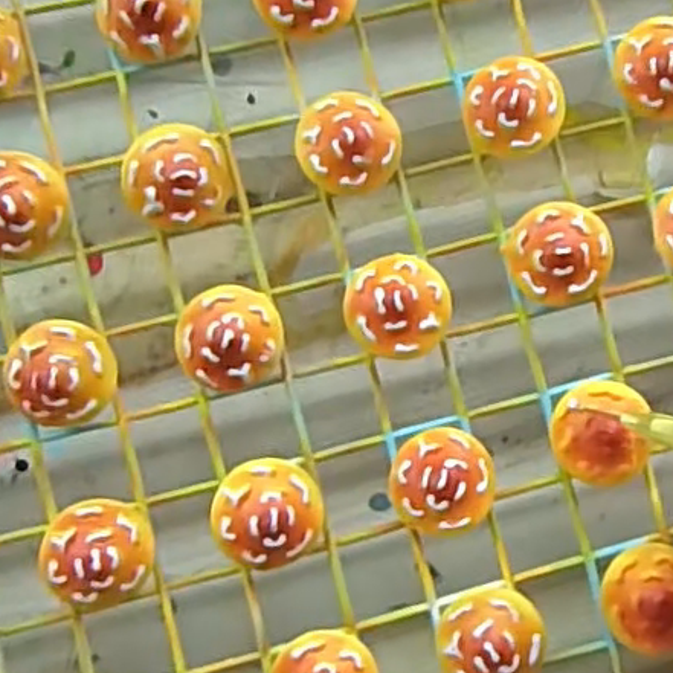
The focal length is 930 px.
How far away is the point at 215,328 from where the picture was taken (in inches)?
6.80

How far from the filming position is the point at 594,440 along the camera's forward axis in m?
0.172

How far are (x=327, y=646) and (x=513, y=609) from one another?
0.035 meters

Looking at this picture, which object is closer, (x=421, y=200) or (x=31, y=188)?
(x=31, y=188)

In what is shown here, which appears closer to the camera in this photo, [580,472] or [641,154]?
[580,472]

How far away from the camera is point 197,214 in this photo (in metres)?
0.179

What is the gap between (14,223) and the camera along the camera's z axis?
0.571 feet

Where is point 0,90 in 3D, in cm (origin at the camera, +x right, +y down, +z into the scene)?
(-6.4, -4.7, 18.1)

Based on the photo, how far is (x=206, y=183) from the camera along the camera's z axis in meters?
0.177

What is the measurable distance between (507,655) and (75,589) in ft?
0.259

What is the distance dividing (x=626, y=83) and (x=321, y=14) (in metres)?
0.061

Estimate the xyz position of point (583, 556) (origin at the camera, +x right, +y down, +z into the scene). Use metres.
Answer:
(0.048, 0.043, 0.179)

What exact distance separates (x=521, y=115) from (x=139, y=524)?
10.5cm

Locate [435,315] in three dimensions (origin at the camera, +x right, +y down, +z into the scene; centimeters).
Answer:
(1.9, -0.4, 17.5)

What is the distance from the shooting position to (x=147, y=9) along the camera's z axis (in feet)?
0.571

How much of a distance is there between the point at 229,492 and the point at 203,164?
62 millimetres

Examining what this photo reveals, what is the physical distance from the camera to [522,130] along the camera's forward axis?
0.175 metres

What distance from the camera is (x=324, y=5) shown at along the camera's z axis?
0.176 meters

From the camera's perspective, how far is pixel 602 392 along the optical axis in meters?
0.176
